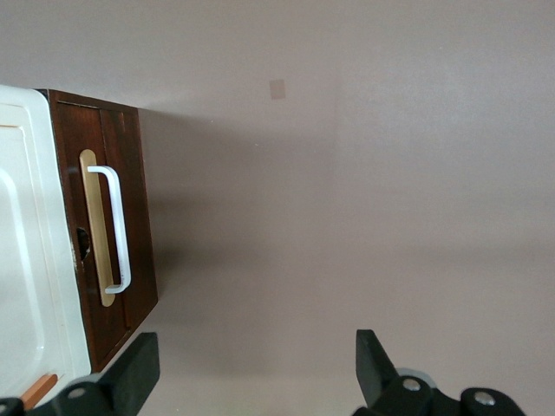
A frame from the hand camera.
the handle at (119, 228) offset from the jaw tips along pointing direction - 0.286 meters
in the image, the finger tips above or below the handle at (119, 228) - below
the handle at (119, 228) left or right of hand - left
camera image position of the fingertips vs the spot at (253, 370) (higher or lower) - higher
